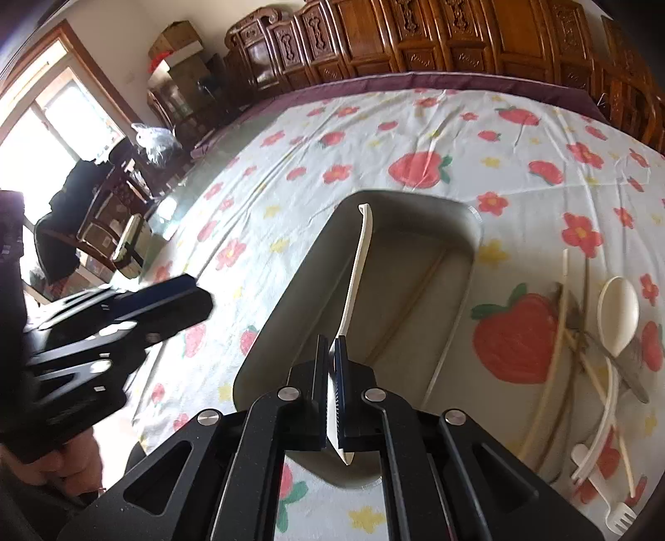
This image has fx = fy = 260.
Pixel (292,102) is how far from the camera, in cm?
Roughly 102.1 cm.
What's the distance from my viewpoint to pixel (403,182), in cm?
Roughly 28.1 cm.
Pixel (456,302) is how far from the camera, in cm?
Roughly 18.9 cm.
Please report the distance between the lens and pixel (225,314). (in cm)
Roughly 28.0 cm.
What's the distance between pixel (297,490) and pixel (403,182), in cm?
Roughly 33.3 cm.
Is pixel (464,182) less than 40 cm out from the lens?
Yes.
